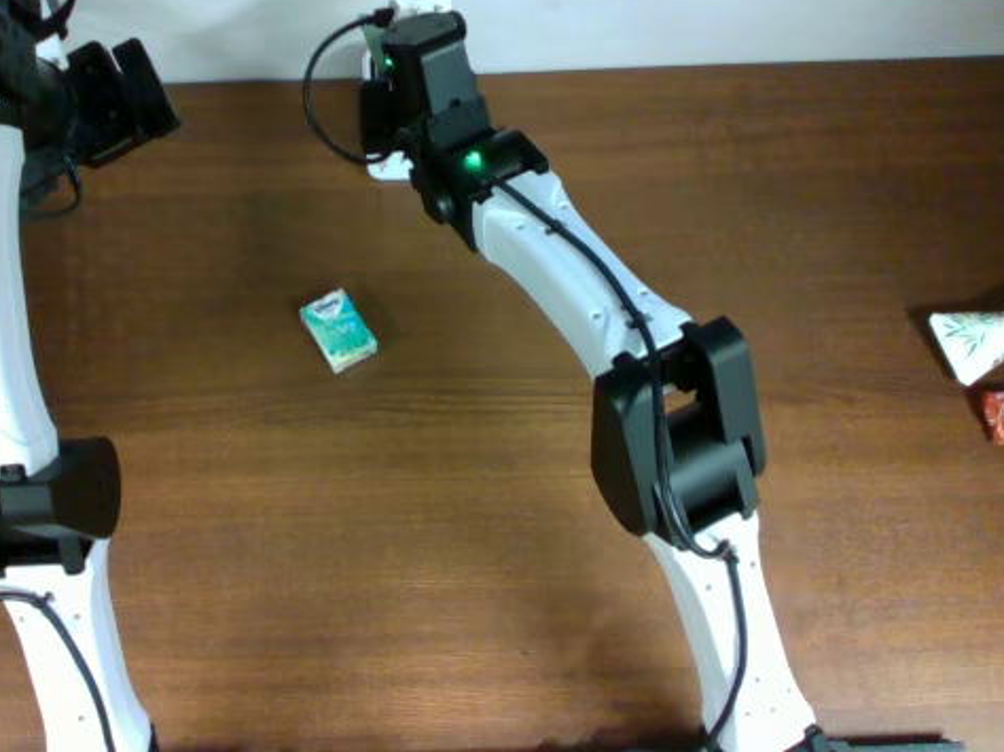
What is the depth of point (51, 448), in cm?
52.7
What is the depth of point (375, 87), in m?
0.818
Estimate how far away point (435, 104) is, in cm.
70.5
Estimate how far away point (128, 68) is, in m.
0.656
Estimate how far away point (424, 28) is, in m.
0.712
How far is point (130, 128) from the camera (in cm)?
63.2
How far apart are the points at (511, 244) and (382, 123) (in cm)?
23.6
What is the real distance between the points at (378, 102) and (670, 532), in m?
0.441
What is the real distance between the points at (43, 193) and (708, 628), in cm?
55.2
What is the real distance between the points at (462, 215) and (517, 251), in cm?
6.5
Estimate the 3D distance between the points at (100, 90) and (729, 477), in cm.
47.1
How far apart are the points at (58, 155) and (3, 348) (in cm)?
17.5
